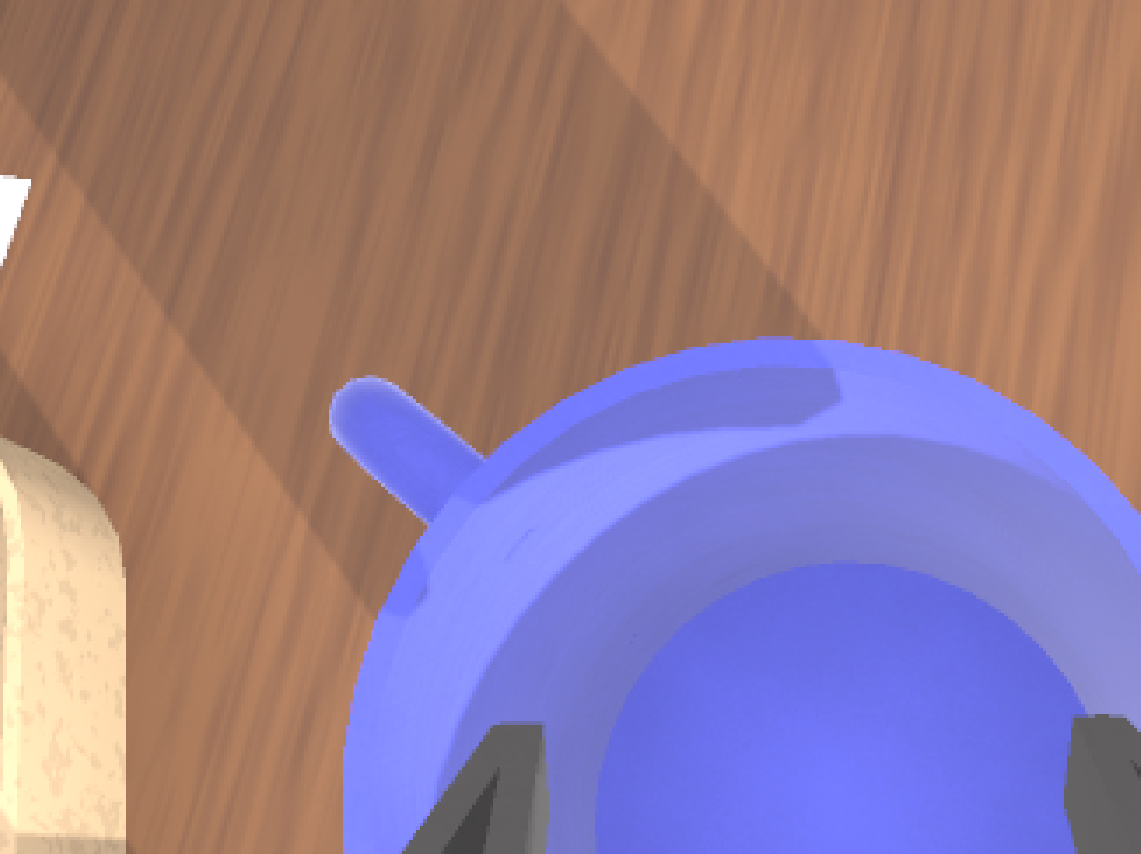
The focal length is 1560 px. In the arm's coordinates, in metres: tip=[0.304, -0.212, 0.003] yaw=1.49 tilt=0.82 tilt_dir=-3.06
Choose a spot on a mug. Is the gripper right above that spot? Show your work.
Mug: at (785, 778)
Going straight down, the gripper lands at: (879, 826)
Error right in the image ~ -0.014 m
Error up in the image ~ 0.007 m
Image right, in the arm's axes = (cos(yaw), sin(yaw)) = (cos(1.49), sin(1.49)) = (0.081, 0.997)
Image up, in the arm's axes = (-sin(yaw), cos(yaw)) = (-0.997, 0.081)
Move = error right * image right + error up * image up = -0.014 * (0.081, 0.997) + 0.007 * (-0.997, 0.081) = (-0.008, -0.013) m
Target = tip + move = (0.304, -0.212) + (-0.008, -0.013) = (0.296, -0.225) m
Length of the move = sqrt((-0.008)**2 + (-0.013)**2) = 0.015 m
Lined up (within 0.02 m)? 0.015 < 0.02, so yes
